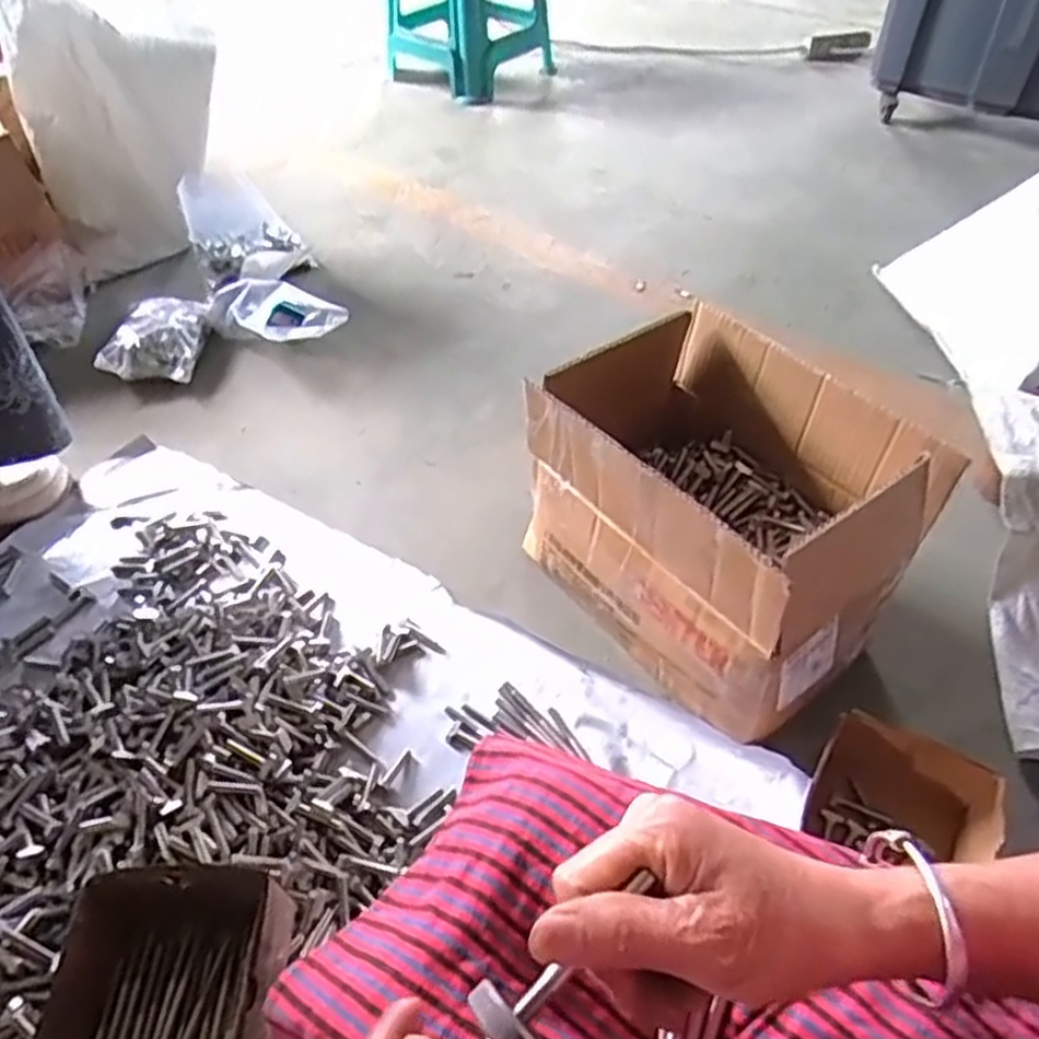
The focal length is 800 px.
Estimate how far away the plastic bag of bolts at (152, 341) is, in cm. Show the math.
Edge pixels: (96, 354), (201, 354)
True size: about 16.5 cm
Size in the image = 201 - 96 = 105 px
Distance = focal length * true size / size in the image = 800 * 16.5 / 105 = 125.7 cm
